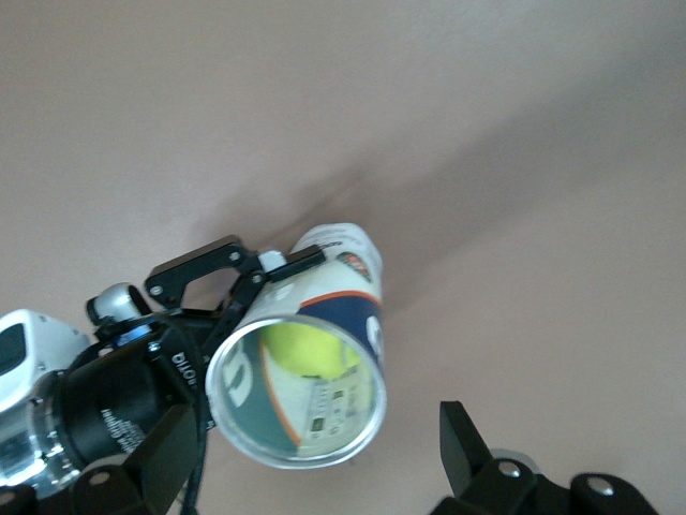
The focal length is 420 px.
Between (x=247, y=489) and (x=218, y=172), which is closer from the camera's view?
(x=218, y=172)

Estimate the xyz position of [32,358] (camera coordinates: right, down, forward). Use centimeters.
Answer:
(-16.8, 5.3, 22.0)

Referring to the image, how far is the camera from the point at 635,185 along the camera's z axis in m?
0.352

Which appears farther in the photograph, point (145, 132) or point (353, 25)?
point (145, 132)

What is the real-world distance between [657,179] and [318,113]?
0.964 feet

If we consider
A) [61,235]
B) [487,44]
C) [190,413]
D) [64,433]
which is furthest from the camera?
[61,235]

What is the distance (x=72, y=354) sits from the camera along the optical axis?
9.82 inches

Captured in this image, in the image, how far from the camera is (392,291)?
15.84 inches

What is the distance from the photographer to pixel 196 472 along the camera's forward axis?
0.223 m

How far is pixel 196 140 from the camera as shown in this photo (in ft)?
1.212

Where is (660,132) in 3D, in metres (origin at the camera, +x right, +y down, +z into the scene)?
(0.259, -0.104, 0.337)

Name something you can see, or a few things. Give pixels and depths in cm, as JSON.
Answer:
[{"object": "tennis ball", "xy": [306, 355], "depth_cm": 25.7}]

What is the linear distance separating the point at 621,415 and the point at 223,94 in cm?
50.0

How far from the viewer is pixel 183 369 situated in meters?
0.230

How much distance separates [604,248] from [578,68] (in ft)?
0.514

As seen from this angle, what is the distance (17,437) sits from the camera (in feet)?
0.639

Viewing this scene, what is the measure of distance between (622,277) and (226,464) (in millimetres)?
470

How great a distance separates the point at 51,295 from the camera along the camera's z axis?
434mm
